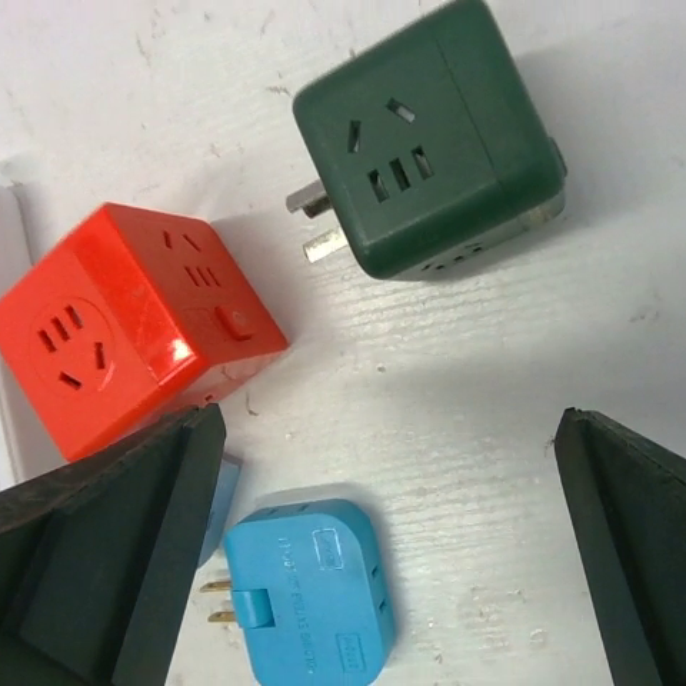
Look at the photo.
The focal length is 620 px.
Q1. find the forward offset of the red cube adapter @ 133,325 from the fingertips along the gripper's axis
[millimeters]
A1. 37 mm

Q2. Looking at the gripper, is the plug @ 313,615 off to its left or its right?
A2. left

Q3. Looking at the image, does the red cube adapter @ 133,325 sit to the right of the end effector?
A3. nope

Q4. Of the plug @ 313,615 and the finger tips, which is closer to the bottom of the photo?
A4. the plug @ 313,615

